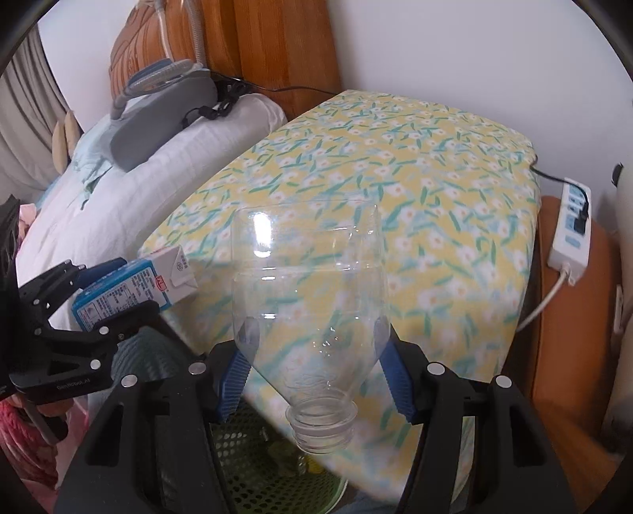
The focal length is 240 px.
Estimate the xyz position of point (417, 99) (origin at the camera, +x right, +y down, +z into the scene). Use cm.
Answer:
(20.5, -32.6, 38.4)

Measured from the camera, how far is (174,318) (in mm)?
200

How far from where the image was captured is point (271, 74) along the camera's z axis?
0.356 metres

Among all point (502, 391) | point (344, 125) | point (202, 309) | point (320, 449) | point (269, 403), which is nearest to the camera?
point (502, 391)

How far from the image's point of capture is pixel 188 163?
30.9cm

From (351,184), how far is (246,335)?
0.208m

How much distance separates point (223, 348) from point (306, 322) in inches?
1.41

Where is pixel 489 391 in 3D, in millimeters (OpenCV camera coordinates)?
(59, 44, 59)

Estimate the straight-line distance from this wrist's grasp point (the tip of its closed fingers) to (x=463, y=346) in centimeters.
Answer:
10.6

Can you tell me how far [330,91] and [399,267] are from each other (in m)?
0.447

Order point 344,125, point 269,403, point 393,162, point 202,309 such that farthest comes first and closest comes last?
point 344,125 → point 393,162 → point 202,309 → point 269,403

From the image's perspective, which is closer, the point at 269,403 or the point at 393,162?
the point at 269,403

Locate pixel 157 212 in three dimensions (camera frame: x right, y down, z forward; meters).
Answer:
(-0.223, -0.068, 0.288)

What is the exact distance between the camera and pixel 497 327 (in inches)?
5.59

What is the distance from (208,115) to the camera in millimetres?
326

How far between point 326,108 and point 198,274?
349 mm

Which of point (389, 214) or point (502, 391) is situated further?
point (389, 214)

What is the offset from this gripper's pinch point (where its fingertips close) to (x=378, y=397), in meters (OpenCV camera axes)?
(0.040, 0.052, 0.009)

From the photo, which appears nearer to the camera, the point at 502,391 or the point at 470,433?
the point at 502,391

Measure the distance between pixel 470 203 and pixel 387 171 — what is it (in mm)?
100

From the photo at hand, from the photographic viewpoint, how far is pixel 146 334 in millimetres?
277

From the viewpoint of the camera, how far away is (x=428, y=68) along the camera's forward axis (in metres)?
0.316

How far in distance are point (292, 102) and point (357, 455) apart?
50.9cm

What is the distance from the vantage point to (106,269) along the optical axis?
5.40 inches

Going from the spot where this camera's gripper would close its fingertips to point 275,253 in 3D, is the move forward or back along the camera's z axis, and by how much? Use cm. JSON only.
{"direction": "back", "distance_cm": 3.9}

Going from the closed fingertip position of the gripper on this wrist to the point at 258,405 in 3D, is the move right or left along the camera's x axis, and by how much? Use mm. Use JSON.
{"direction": "left", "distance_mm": 43}

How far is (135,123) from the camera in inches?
11.01
